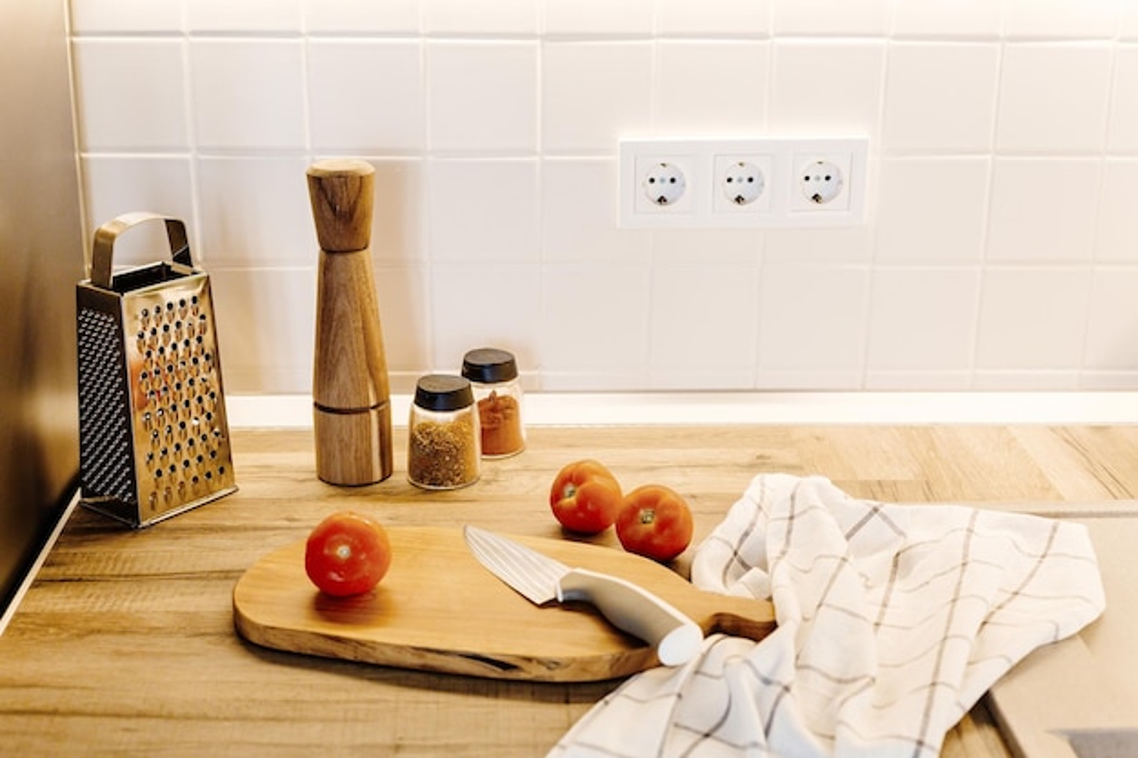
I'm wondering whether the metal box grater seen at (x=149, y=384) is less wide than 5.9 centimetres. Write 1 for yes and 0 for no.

0

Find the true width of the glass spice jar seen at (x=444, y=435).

6 centimetres wide.

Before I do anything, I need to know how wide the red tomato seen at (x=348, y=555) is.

Maybe 6 centimetres.

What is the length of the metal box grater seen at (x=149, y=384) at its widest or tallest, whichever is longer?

23 centimetres end to end.

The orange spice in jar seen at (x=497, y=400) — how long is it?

9 centimetres or so.

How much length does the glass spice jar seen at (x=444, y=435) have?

9 centimetres.

